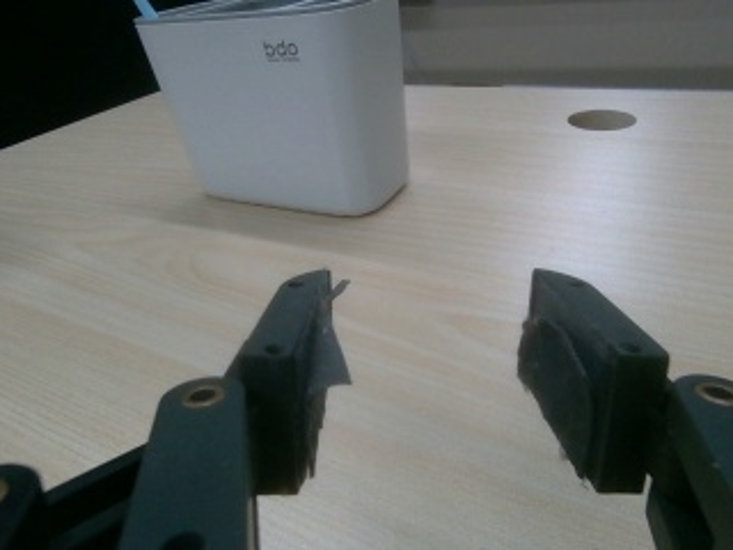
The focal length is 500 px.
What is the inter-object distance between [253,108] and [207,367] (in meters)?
0.15

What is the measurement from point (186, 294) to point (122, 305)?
0.105ft

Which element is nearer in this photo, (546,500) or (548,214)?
(546,500)

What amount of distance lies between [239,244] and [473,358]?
157 mm

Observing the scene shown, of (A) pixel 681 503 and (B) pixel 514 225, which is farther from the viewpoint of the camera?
(B) pixel 514 225

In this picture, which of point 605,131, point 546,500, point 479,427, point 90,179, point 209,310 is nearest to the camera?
point 546,500

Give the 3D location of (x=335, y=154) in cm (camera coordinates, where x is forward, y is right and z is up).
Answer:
(26.8, -1.6, 6.4)

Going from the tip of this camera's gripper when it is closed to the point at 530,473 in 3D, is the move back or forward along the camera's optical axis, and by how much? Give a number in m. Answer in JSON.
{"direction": "forward", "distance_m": 0.037}

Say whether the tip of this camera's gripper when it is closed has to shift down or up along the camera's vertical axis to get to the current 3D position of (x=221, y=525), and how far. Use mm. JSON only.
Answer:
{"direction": "down", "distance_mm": 16}

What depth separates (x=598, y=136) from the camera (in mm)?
350

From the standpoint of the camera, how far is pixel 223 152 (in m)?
0.31

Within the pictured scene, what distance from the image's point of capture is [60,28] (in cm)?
81.9

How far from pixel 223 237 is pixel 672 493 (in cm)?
26.6

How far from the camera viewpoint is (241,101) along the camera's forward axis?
0.28 meters

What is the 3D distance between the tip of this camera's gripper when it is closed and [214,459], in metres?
0.06

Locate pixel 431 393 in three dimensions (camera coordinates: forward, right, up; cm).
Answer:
(18.0, 2.4, -4.3)

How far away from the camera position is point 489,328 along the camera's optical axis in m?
0.20

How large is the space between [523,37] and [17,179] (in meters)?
1.45

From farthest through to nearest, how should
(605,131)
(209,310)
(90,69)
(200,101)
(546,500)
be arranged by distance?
(90,69) → (605,131) → (200,101) → (209,310) → (546,500)

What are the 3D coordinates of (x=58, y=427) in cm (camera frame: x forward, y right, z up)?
(19.0, -11.6, -5.7)

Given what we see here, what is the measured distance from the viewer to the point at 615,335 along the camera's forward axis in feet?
0.24

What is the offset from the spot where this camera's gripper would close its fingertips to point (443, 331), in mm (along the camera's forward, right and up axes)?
(94, 19, -15)

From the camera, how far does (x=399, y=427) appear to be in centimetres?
16.9

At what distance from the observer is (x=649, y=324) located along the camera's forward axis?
0.19 metres

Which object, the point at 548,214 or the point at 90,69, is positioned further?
the point at 90,69

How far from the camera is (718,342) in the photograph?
0.18 meters

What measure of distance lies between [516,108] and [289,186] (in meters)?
0.23
